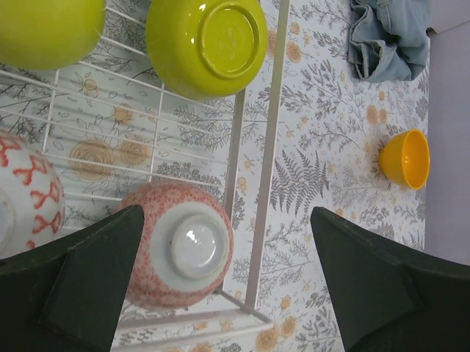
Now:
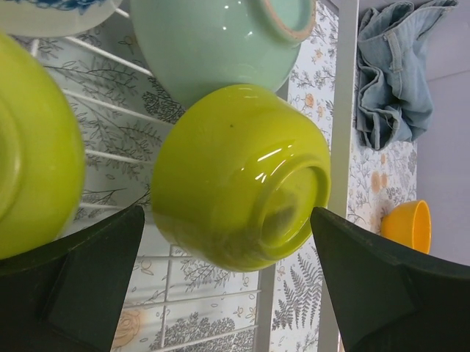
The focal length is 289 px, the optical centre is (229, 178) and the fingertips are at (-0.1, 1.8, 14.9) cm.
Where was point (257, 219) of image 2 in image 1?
[200, 36]
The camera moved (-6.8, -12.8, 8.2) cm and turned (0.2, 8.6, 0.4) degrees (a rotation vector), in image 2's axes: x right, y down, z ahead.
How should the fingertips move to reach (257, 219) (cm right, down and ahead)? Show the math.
Match in image 1: (200, 36)
Lens distortion: small
With the camera's turn undone = (200, 36) rotated by (-0.2, -8.6, -0.4) degrees = (154, 34)
Parallax in y = 34 − 219 = -185 px
Pixels from centre = 34 − 178 = -144 px
Depth = (focal length × move down − pixels from centre × move ahead) / parallax = (289 × (-12.8) − (-144) × 8.2) / (-185) = (-3699.2 − (-1180.8)) / (-185) = -2518.4 / (-185) = 13.6 cm
Right of the camera = (x − centre x) × depth / focal length = (257 − 229) × 13.6 / 289 = 1.3 cm
Down from the camera = (y − centre y) × depth / focal length = (219 − 178) × 13.6 / 289 = 1.9 cm
From the fingertips = (right, down, depth) − fingertips = (1.3, 1.9, 13.6) − (-0.1, 1.8, 14.9) = (1.4, 0.1, -1.3) cm
Would the fingertips close on that exact spot? yes
